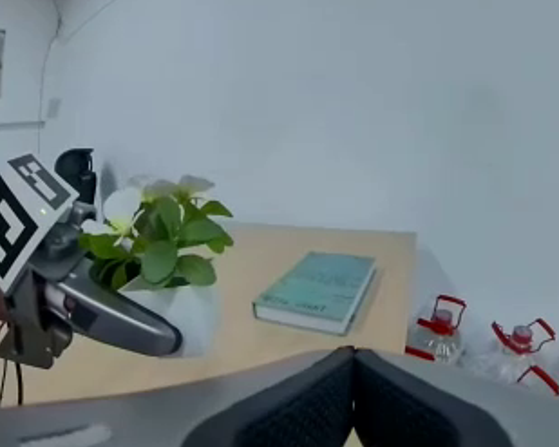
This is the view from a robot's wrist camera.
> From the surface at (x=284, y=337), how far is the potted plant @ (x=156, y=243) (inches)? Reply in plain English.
distance from the surface at (x=284, y=337) to the potted plant @ (x=156, y=243) is roughly 11.4 in
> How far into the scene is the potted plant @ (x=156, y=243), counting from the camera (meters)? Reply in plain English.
The estimated depth of the potted plant @ (x=156, y=243) from the camera is 0.197 m.
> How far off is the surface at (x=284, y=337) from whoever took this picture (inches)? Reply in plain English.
The surface at (x=284, y=337) has a depth from the camera of 16.5 in.
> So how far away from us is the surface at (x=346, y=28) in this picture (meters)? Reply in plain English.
Measured from the camera, the surface at (x=346, y=28) is 0.808 m away.
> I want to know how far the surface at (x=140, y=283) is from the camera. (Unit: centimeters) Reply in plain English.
From where the picture was taken, the surface at (x=140, y=283) is about 22.0 cm away.
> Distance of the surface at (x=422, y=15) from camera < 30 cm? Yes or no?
No.
